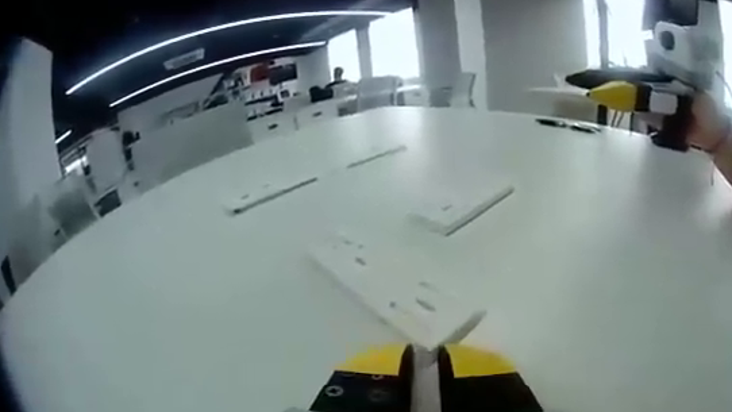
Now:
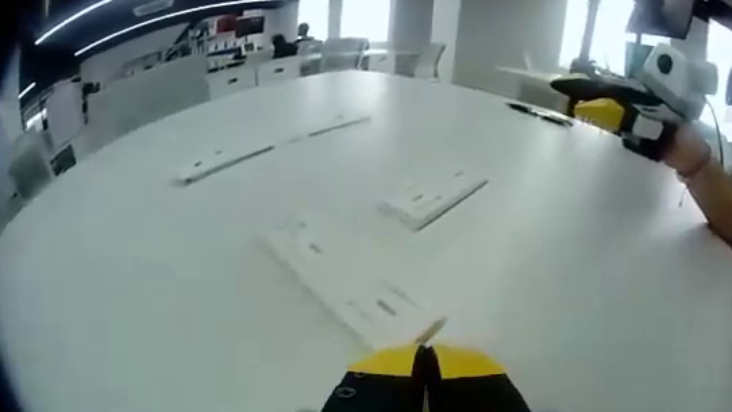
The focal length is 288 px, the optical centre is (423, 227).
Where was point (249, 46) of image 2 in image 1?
[284, 93]
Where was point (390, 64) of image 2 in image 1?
[425, 98]
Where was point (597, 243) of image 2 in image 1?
[625, 231]
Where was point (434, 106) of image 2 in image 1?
[465, 130]
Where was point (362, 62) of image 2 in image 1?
[397, 99]
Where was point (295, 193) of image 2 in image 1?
[336, 213]
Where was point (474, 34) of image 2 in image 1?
[502, 59]
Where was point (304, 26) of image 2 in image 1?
[338, 70]
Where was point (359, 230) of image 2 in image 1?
[394, 237]
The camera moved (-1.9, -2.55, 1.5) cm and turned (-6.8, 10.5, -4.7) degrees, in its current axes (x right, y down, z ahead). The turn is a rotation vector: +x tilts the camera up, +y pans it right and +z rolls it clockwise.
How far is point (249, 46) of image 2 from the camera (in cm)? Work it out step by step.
Match in image 1: (284, 93)
Lens distortion: too large to triangulate
Estimated depth ≈ 387.1 cm
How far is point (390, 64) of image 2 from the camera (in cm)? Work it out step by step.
Match in image 1: (425, 98)
Lens distortion: too large to triangulate
Estimated depth ≈ 343.3 cm
